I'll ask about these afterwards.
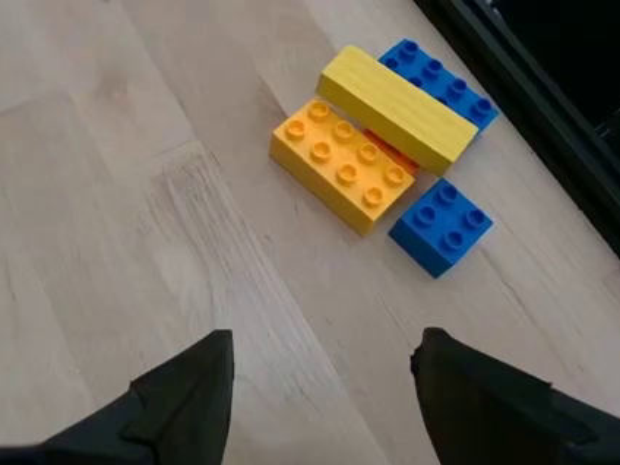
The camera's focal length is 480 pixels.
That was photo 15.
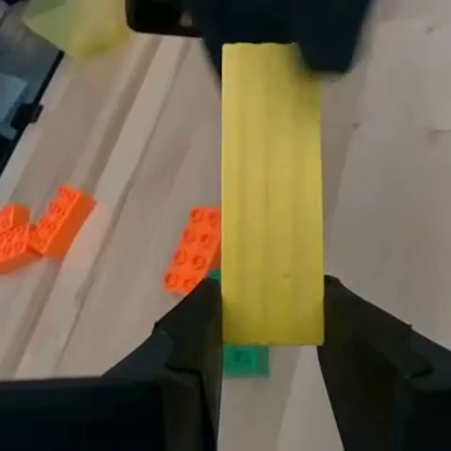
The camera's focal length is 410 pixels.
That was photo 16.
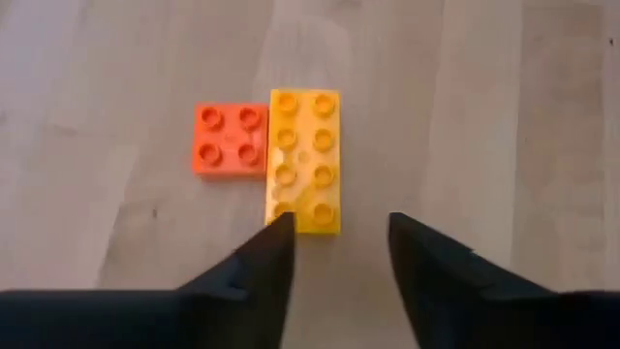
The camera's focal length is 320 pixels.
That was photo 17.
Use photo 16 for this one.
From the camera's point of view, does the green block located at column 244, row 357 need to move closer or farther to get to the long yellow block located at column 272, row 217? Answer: closer
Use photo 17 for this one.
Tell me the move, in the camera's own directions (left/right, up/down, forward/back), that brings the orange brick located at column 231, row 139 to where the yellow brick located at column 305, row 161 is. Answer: right by 3.2 centimetres, down by 0.9 centimetres and forward by 0.0 centimetres
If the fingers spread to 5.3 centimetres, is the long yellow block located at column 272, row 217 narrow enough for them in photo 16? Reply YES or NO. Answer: YES
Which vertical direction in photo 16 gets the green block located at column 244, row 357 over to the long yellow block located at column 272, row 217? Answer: up
